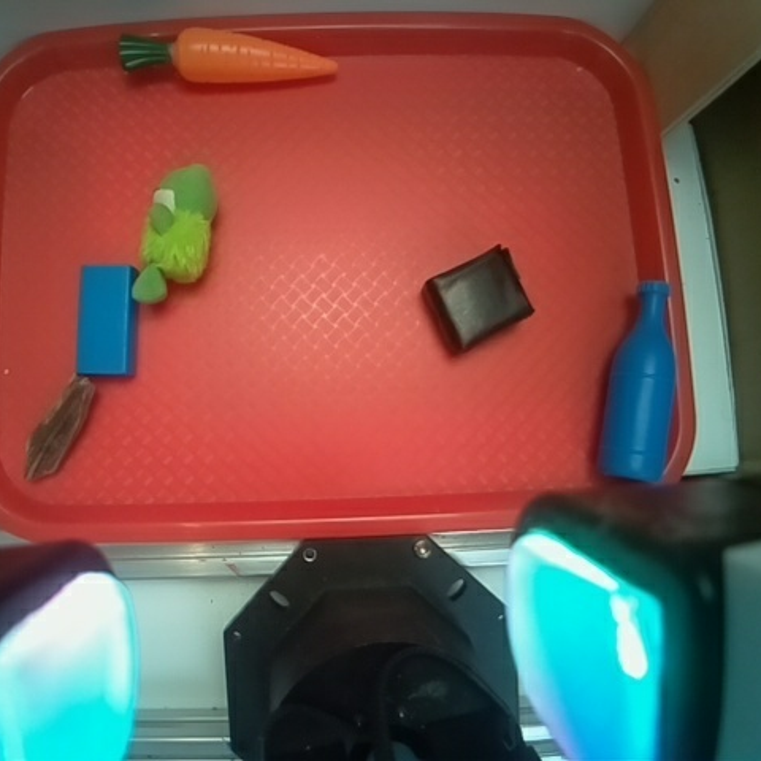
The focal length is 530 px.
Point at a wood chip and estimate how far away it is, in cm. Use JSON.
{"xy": [61, 430], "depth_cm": 28.3}
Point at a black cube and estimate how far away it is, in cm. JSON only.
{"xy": [479, 297], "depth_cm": 28.4}
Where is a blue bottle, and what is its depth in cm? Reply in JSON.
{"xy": [639, 386], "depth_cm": 27.9}
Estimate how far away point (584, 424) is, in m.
0.299
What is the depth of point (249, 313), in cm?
30.3
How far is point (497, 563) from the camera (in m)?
0.289
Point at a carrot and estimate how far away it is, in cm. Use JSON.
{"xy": [232, 57], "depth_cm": 29.5}
